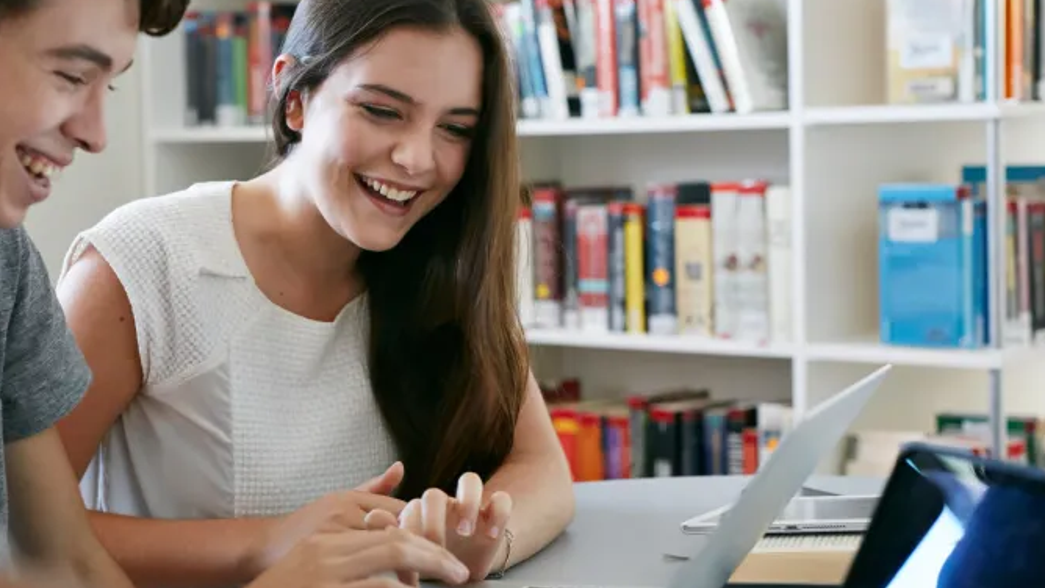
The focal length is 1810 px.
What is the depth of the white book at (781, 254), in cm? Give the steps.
Opposite edges: (778, 184), (782, 342)
Actual span ≈ 29.3 cm
Apparent span = √((782 - 778)² + (342 - 184)²) = 158 px
Depth = focal length × actual span / apparent span = 1810 × 29.3 / 158 = 335.7 cm
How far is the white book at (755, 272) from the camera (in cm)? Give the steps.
Opposite edges: (753, 181), (753, 342)
Actual span ≈ 30.2 cm
Apparent span = 342 - 181 = 161 px
Depth = focal length × actual span / apparent span = 1810 × 30.2 / 161 = 339.5 cm
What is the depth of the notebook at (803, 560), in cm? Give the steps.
Opposite edges: (728, 581), (861, 535)
Actual span ≈ 12.1 cm
Apparent span = √((861 - 728)² + (581 - 535)²) = 141 px
Depth = focal length × actual span / apparent span = 1810 × 12.1 / 141 = 155.3 cm
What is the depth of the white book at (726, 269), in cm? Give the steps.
Opposite edges: (725, 182), (723, 338)
Actual span ≈ 29.7 cm
Apparent span = √((725 - 723)² + (338 - 182)²) = 156 px
Depth = focal length × actual span / apparent span = 1810 × 29.7 / 156 = 344.6 cm
